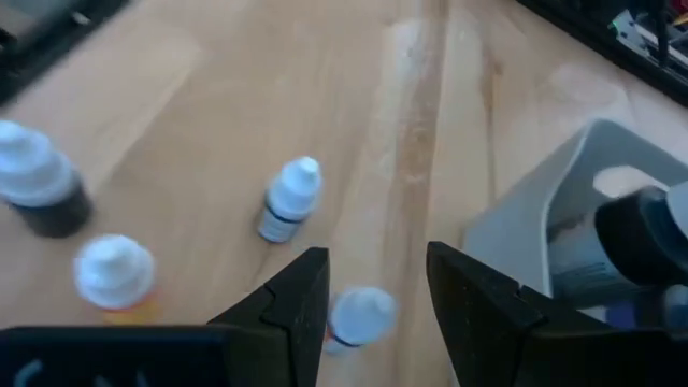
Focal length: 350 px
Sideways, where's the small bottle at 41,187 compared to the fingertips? 9.4cm to the left
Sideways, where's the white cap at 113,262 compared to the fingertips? 6.6cm to the left
